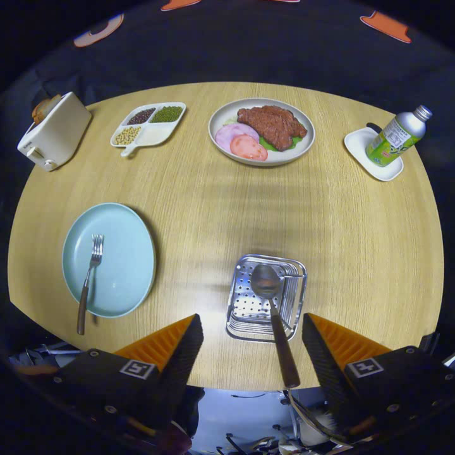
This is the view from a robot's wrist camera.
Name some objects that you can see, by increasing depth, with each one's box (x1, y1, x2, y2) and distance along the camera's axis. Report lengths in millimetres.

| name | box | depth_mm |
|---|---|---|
| green bottle | [366, 106, 432, 167] | 220 |
| metal strainer tray | [226, 254, 306, 343] | 263 |
| light blue plate | [62, 203, 155, 318] | 275 |
| fork with wooden handle | [77, 234, 104, 335] | 286 |
| brown meat patty | [237, 106, 307, 151] | 327 |
| tomato slice | [230, 135, 268, 161] | 330 |
| white divided dish | [110, 102, 186, 157] | 335 |
| white divided dish | [209, 98, 315, 167] | 351 |
| white divided dish | [344, 127, 404, 181] | 354 |

